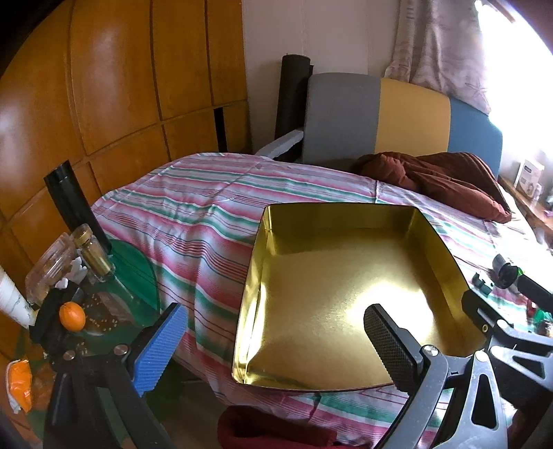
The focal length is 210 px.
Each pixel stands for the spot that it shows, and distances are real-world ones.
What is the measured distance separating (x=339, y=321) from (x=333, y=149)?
3.143 ft

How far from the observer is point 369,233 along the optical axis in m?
0.345

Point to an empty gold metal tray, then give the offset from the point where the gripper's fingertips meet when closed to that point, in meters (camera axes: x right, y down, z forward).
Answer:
(436, 242), offset (0.251, -0.034, 0.129)

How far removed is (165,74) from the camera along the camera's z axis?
62.2cm

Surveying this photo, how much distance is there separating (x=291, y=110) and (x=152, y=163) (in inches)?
30.57

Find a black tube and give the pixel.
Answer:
[74, 204]

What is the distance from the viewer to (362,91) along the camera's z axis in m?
0.772

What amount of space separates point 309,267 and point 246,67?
147.8 cm

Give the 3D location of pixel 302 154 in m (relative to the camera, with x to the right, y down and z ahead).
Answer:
(0.153, -0.467, 1.063)

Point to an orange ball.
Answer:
(72, 316)

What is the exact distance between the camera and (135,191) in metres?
0.560

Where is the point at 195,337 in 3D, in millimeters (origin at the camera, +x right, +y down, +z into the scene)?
(-94, 115, 223)

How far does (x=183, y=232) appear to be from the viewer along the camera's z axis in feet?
1.266

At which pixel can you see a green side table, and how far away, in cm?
[131,263], 32.3 cm

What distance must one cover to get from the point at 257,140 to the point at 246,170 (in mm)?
1004

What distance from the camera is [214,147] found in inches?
44.08

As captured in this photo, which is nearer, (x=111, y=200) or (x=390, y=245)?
(x=390, y=245)

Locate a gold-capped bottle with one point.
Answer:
(91, 252)

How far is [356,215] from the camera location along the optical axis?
1.123 feet

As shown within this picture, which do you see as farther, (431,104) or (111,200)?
(431,104)

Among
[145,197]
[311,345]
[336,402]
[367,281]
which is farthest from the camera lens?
[145,197]

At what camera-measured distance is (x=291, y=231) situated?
36.6 centimetres
